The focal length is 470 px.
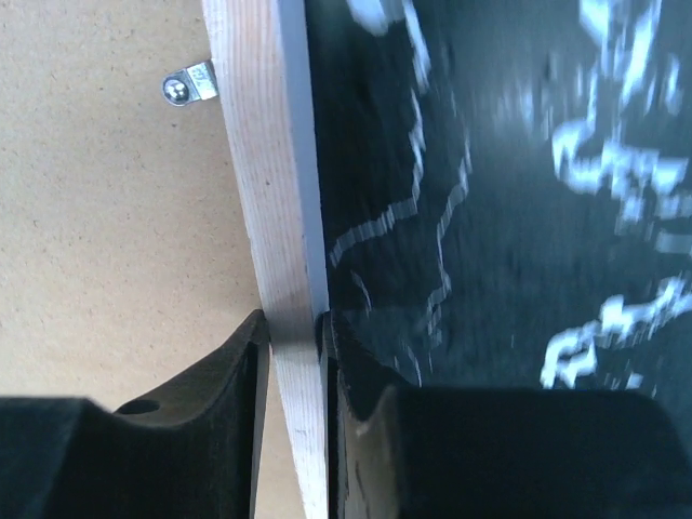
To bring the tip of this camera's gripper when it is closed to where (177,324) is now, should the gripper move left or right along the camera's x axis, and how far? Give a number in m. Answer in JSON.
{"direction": "left", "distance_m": 0.041}

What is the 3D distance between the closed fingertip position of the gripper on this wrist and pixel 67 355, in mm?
96

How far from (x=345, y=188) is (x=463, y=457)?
4.14 inches

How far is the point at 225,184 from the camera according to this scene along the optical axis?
0.128 meters

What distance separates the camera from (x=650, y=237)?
0.126 meters

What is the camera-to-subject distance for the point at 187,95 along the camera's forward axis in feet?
0.376

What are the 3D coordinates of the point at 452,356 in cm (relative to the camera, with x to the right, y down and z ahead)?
(3.6, 3.3, 16.3)

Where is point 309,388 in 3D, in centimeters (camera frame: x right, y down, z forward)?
(-1.2, 4.3, 15.7)

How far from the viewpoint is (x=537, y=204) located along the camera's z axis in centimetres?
12.5

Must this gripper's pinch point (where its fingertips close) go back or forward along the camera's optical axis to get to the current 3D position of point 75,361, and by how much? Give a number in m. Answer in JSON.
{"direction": "forward", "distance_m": 0.027}

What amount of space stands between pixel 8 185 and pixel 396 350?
13.3 centimetres

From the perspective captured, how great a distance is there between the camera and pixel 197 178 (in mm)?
128

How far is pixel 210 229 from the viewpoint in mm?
136

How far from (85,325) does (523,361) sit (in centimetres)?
15.3

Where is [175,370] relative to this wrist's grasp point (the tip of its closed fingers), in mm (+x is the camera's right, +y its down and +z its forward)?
(-49, 23, 27)

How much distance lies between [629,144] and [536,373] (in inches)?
3.25

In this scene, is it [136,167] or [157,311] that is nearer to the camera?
[136,167]

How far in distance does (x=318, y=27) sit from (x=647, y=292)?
11.5 centimetres

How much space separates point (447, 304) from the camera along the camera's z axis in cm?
15.0

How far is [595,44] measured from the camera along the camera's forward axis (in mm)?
102

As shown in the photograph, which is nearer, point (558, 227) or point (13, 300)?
point (558, 227)

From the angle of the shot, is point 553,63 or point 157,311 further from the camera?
point 157,311

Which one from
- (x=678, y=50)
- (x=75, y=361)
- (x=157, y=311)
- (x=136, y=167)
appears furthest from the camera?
(x=75, y=361)

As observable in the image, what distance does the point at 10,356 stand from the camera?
180 millimetres

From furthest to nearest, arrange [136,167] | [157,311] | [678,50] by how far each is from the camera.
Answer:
[157,311] > [136,167] > [678,50]

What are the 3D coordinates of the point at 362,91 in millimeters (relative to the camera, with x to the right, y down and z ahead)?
(4, -41, 114)

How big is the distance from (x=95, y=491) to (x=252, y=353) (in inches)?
2.75
